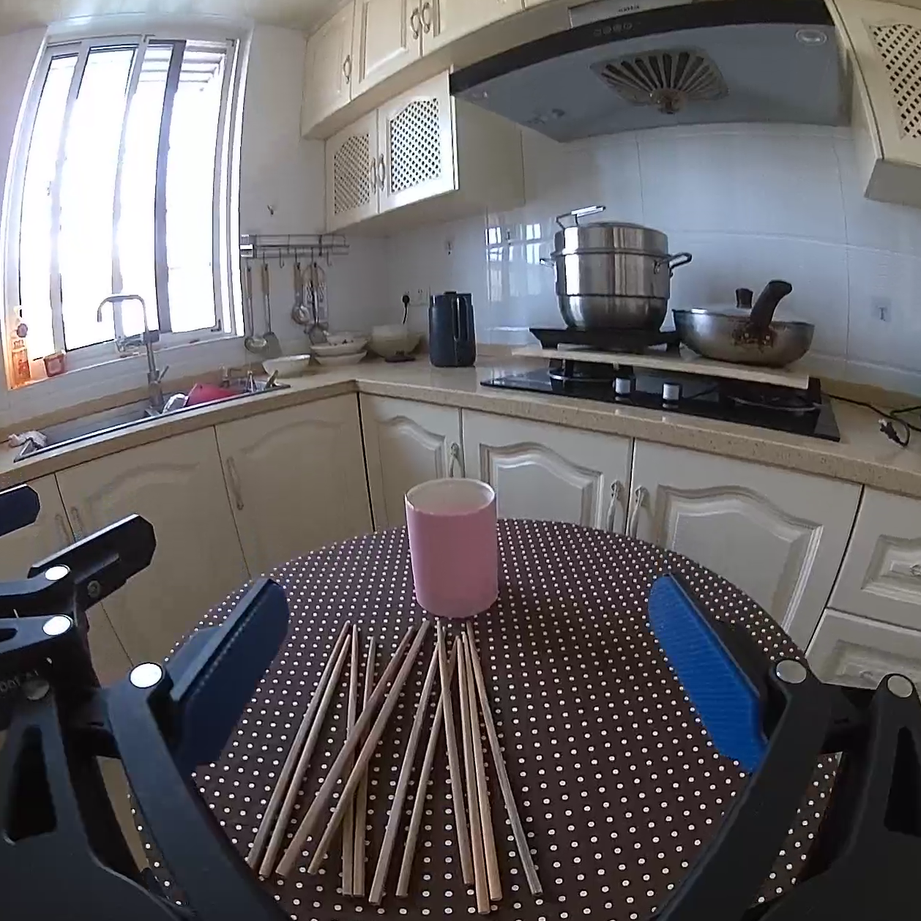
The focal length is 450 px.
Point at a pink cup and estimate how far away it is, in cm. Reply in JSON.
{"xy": [452, 517], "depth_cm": 39.4}
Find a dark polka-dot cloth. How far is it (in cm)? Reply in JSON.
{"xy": [622, 785], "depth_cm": 22.7}
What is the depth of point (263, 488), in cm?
115.6
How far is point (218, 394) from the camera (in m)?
1.183
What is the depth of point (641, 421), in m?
0.762
